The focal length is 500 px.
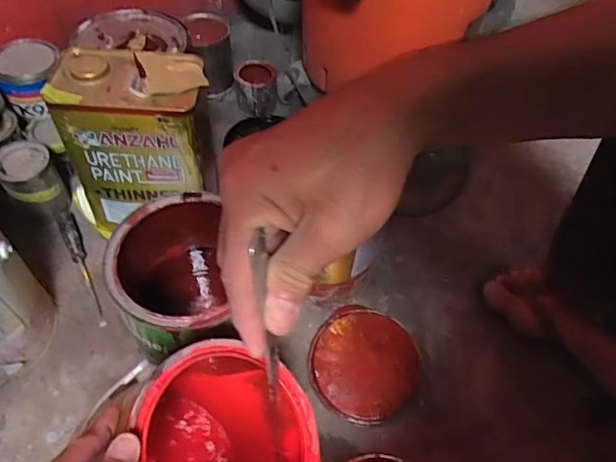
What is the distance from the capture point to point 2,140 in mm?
673

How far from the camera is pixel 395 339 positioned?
0.657 meters

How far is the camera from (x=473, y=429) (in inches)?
24.11

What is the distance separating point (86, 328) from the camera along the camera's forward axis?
0.647 m

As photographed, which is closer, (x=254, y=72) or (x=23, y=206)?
(x=23, y=206)

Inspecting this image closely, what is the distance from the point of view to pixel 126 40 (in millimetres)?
661

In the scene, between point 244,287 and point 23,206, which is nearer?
point 244,287

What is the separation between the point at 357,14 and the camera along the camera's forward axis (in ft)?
2.259

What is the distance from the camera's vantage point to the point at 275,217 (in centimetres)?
24.1

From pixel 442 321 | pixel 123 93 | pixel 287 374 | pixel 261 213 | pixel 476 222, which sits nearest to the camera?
pixel 261 213

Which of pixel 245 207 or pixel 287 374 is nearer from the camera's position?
pixel 245 207

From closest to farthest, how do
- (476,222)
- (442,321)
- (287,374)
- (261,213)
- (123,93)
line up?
(261,213) < (287,374) < (123,93) < (442,321) < (476,222)

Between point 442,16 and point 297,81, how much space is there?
27.4 centimetres

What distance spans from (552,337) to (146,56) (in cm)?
59.4

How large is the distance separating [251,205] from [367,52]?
60.8 cm

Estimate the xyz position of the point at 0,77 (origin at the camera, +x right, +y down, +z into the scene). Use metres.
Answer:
(-0.422, -0.211, 0.692)

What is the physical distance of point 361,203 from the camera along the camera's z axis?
243 mm

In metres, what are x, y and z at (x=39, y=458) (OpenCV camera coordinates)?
(-0.296, 0.251, 0.557)

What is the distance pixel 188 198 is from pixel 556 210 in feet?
1.889

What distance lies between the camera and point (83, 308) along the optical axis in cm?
66.0

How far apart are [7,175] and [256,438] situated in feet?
1.505

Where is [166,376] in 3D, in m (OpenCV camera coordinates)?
(-0.109, 0.112, 0.387)

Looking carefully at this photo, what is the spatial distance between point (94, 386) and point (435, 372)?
16.59 inches
